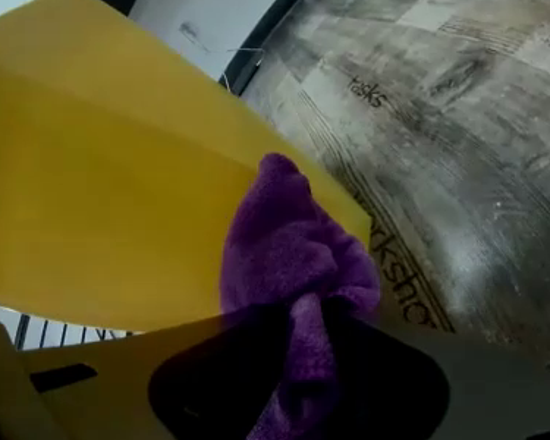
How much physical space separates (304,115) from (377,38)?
0.19 meters

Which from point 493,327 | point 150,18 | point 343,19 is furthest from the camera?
point 150,18

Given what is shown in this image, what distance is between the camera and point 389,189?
0.666ft

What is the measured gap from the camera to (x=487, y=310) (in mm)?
108

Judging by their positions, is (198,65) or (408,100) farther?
(198,65)

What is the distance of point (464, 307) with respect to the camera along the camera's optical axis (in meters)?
0.12

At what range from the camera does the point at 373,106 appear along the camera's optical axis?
24.8 cm

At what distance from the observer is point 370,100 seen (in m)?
0.26

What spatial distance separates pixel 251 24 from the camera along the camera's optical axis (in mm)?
955

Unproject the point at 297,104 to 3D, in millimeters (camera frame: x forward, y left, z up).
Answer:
(432, -43, 245)

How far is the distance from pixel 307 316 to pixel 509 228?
0.15m

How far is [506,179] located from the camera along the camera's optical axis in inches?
4.40

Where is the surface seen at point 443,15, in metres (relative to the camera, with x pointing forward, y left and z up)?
(0.173, -0.223, 0.277)

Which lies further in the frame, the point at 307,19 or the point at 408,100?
the point at 307,19

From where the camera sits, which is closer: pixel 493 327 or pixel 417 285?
pixel 493 327

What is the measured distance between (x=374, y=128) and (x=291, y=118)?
0.24 m

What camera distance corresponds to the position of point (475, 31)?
0.14m

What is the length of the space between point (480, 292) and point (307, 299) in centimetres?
12.8

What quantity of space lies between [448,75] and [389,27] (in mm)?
191

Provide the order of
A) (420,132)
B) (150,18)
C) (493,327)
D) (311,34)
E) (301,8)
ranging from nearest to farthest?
(493,327)
(420,132)
(311,34)
(301,8)
(150,18)

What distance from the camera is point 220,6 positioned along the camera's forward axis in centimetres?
86.2

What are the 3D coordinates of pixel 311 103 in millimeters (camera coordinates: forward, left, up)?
(381, -66, 222)
